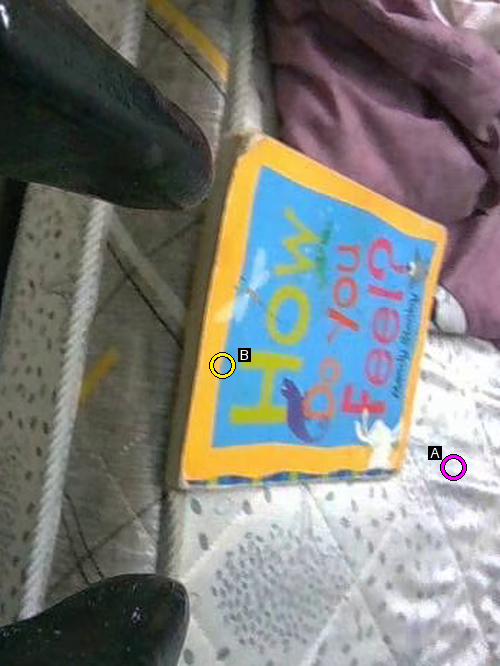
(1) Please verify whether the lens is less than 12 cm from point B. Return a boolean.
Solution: False
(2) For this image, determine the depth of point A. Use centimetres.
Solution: 44.8
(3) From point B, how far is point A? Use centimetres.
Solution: 25.7
